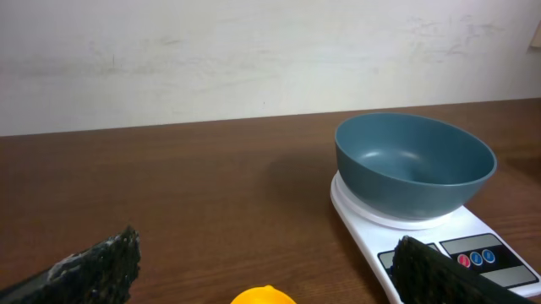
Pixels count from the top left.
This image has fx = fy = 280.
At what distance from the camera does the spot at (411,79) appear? approx. 666 millimeters
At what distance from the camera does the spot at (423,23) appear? approx. 603 millimeters
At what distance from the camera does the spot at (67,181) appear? approx. 415 millimeters
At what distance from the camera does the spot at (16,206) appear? approx. 365 millimeters
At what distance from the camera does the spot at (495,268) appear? approx. 266 millimeters
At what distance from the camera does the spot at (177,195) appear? approx. 389 millimeters
